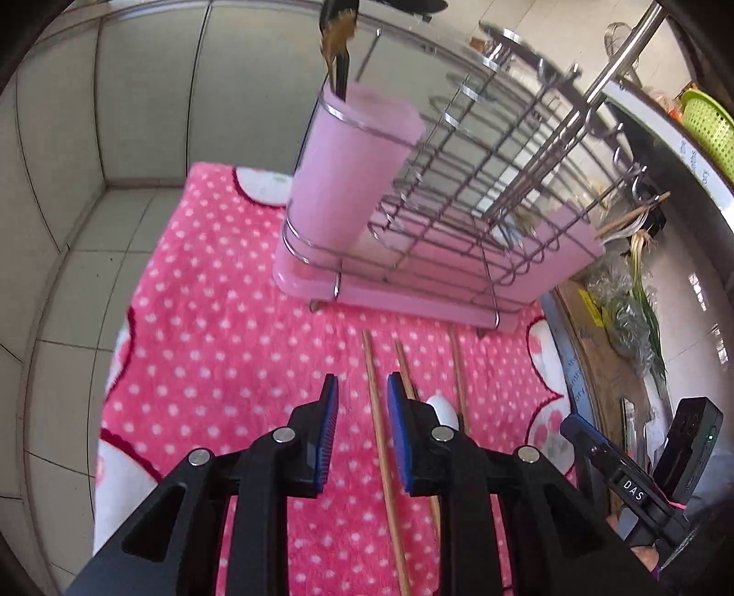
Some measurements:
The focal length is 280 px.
### distance camera the spot at pixel (305,350)
approx. 0.22 meters

### distance camera the spot at pixel (330,339)
approx. 0.23 meters

### distance camera the spot at pixel (430,339)
approx. 0.27 meters

